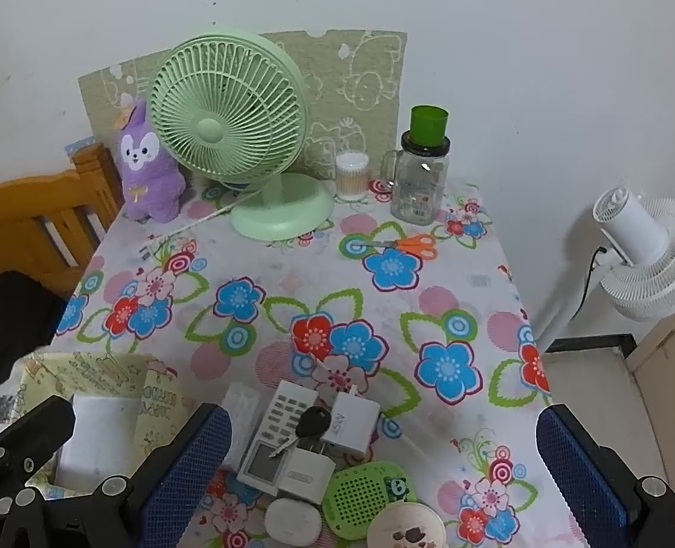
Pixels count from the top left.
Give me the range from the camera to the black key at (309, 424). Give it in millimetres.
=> 346
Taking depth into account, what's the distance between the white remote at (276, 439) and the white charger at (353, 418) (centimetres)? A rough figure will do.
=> 8
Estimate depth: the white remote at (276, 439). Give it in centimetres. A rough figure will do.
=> 34
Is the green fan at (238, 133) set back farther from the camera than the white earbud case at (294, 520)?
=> Yes.
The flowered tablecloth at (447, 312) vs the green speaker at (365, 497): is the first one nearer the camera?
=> No.
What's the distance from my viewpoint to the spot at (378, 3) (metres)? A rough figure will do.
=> 0.45
